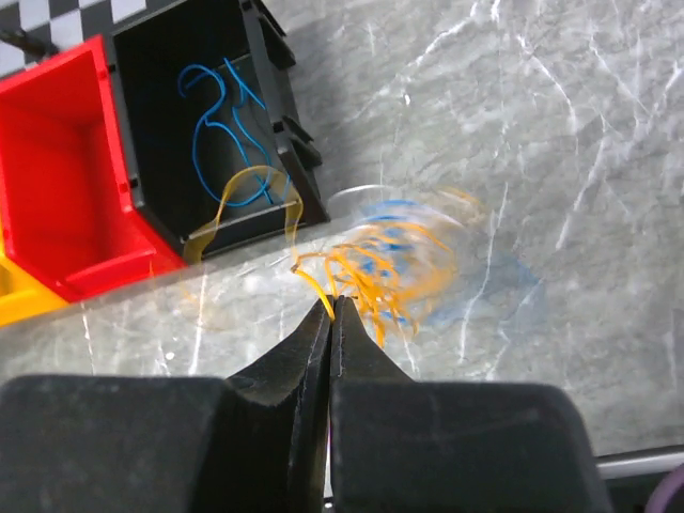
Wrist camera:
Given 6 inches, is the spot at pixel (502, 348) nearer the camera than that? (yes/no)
no
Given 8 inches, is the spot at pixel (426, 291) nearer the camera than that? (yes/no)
no
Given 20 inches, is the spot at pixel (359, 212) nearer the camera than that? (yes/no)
yes
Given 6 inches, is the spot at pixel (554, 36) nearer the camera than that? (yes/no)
no
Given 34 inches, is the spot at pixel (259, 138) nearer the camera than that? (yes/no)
yes
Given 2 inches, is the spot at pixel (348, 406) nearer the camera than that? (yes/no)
yes
